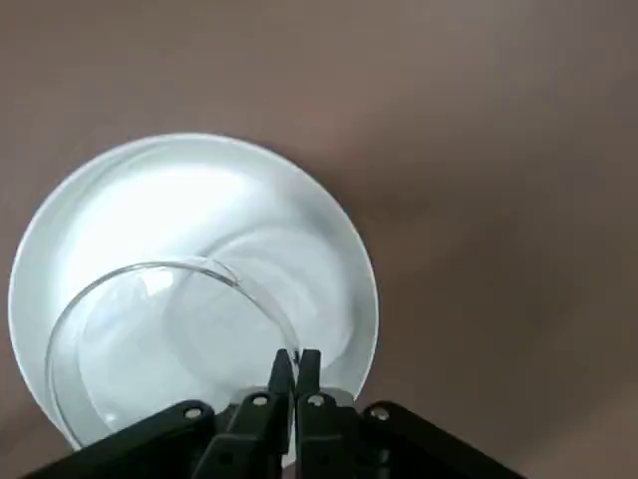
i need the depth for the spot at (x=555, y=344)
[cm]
That's 22.8 cm.

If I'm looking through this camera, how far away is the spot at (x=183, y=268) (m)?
That's 0.172 m.

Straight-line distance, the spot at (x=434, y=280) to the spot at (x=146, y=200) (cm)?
approx 15.7 cm

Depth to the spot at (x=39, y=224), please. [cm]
Approximately 16.3 cm.

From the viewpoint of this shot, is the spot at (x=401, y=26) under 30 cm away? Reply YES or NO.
YES

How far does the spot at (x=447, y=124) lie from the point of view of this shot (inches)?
Roughly 8.2 in.

